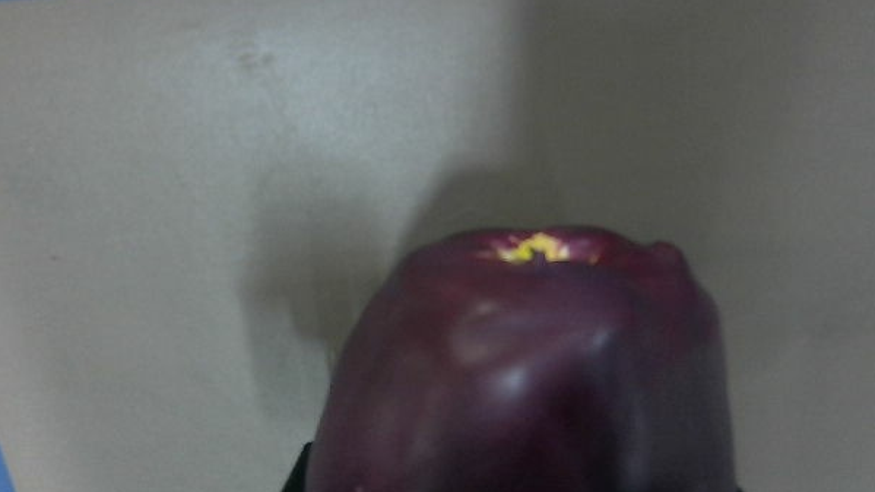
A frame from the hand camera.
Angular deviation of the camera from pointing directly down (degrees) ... 22
